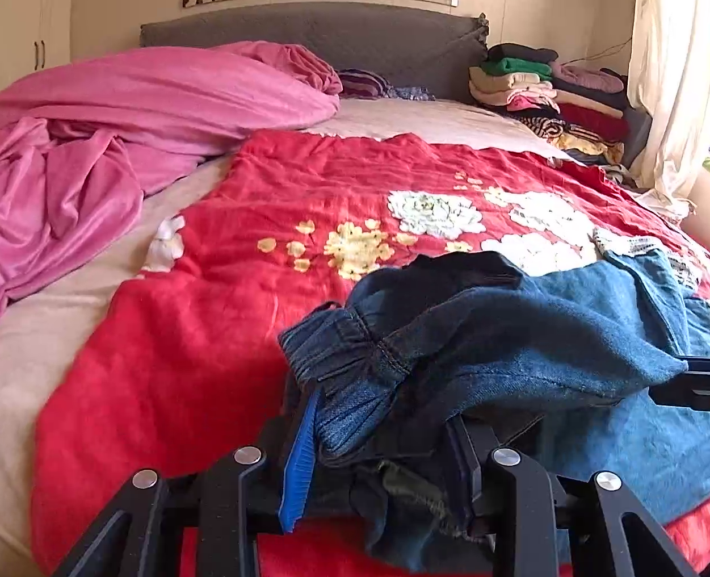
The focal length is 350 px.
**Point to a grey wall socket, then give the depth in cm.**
Can't see any grey wall socket

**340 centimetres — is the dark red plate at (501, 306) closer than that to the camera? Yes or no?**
No dark red plate in view

